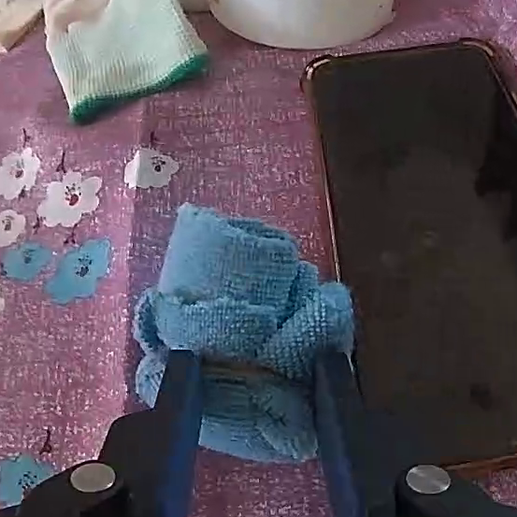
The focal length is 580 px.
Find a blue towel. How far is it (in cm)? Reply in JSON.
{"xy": [237, 297], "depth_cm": 12.0}
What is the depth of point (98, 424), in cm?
14.8
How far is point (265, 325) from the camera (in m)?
0.12
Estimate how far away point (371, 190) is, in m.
0.17
